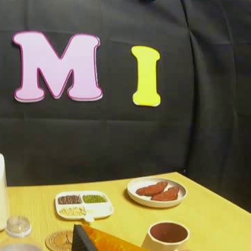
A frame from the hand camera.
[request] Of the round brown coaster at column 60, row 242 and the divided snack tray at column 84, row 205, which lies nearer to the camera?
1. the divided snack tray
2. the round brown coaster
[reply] 2
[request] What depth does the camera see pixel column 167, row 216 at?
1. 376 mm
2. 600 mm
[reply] 2
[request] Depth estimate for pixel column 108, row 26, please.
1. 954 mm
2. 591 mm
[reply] 1
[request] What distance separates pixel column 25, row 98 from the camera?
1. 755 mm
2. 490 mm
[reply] 1
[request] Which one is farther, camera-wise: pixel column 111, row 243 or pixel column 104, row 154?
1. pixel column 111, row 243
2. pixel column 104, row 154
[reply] 2
